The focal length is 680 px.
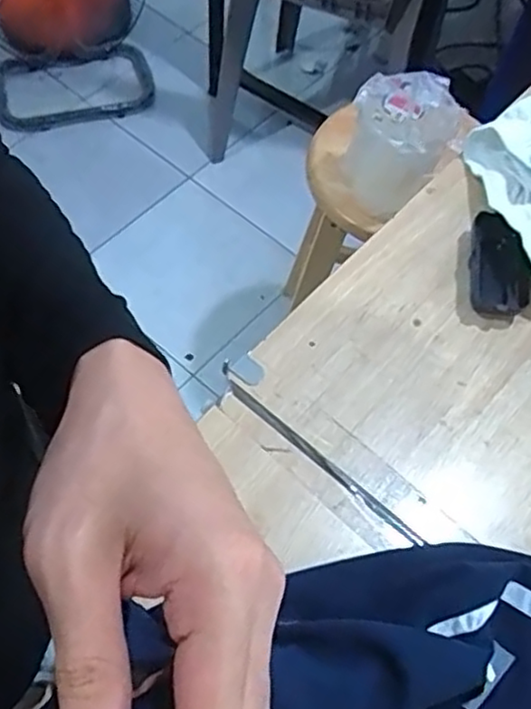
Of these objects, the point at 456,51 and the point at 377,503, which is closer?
the point at 377,503

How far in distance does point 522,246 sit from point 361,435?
24.0 centimetres

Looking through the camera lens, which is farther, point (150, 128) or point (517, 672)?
point (150, 128)

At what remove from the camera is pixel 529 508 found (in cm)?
55.5

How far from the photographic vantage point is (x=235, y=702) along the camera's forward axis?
196 mm

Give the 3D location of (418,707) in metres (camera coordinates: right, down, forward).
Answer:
(0.099, 0.229, 0.443)

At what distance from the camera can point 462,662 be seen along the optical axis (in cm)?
46.5

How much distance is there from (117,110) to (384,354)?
1636 millimetres

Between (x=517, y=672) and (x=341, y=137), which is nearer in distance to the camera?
(x=517, y=672)

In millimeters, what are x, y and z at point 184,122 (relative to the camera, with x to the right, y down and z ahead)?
(-234, -667, 1976)

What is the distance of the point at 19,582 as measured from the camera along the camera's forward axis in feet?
1.080

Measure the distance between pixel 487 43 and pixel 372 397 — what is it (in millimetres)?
2118

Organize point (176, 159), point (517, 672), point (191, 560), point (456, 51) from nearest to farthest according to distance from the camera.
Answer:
point (191, 560)
point (517, 672)
point (176, 159)
point (456, 51)

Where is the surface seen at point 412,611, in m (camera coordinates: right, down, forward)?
(0.101, 0.178, 0.474)

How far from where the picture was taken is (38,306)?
299 mm

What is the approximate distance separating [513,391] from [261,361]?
0.725 ft

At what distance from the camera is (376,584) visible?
49.6 centimetres

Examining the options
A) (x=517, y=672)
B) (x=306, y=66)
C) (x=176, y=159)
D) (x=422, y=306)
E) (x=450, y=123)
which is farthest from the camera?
(x=306, y=66)

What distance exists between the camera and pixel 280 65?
7.376 ft

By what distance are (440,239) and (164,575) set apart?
0.554 m

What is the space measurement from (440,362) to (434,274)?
100 mm

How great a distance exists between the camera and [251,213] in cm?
179.3

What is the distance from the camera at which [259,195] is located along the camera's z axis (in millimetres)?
1816
